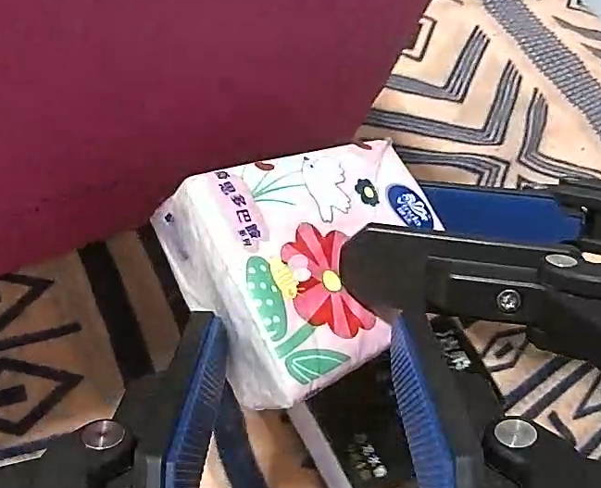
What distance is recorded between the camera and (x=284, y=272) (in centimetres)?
12.1

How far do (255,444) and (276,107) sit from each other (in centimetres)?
10.1

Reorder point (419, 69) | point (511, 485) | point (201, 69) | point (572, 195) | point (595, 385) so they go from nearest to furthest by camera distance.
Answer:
point (511, 485), point (201, 69), point (572, 195), point (595, 385), point (419, 69)

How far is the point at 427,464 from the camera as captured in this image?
0.087 meters

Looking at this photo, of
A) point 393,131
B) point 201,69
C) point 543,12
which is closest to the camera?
point 201,69

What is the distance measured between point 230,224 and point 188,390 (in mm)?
38

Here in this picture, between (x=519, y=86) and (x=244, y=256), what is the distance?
25.2 cm

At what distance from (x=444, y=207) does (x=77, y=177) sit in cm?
10.5

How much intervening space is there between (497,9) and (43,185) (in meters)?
0.325

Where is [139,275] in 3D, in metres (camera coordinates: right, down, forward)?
(-0.051, 0.011, 0.178)

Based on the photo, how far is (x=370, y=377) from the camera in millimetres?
162

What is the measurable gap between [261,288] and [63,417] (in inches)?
3.08

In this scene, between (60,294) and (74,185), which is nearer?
(74,185)

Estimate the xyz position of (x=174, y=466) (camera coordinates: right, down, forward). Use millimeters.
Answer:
(-18, 33, 78)

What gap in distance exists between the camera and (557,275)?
10.4 centimetres

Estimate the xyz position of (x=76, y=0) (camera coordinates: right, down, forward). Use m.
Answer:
(-0.043, -0.045, 0.096)

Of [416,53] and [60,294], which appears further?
[416,53]

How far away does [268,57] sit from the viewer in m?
0.146

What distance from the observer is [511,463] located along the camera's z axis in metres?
0.075

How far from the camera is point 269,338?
113 millimetres

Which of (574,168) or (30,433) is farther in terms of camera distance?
(574,168)

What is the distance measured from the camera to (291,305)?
0.118 m

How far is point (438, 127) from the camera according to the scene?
0.859ft
